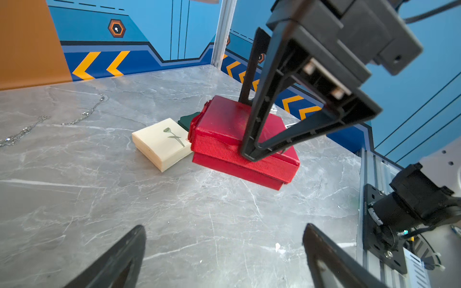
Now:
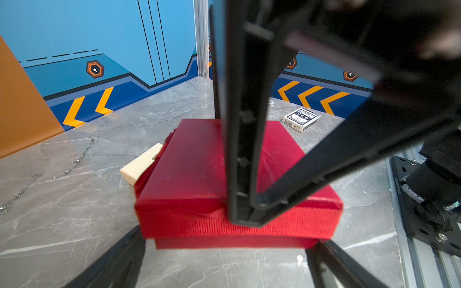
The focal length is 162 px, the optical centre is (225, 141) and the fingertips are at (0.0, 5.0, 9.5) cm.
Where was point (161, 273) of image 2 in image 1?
[160, 232]
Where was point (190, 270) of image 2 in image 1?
[185, 235]
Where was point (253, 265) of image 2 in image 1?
[239, 242]
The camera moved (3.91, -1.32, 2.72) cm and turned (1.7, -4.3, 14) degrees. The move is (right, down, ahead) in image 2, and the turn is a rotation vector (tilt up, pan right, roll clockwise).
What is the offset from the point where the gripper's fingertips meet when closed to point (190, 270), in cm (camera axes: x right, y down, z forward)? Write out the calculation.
In image 1: (185, 235)
Lens distortion: small
Without the rotation = (185, 235) rotated by (-1.7, 4.3, -14) degrees = (221, 246)
Disparity in x = 221 - 190 = 31 px
Pixels from centre = 221 - 225 = -4 px
Depth = (focal length * move right - pixels from centre * move ahead) / disparity = (162 * 3.91 - (-4) * 2.72) / 31 = (633.42 - (-10.88)) / 31 = 644.3 / 31 = 20.8 cm
Right of the camera: about -4.5 cm
Down from the camera: about 15.6 cm
Offset = (right, down, depth) - fingertips = (-4.5, 15.6, 20.8) - (0.0, 5.0, 9.5) = (-4.5, 10.6, 11.3) cm
Between the fingers? no
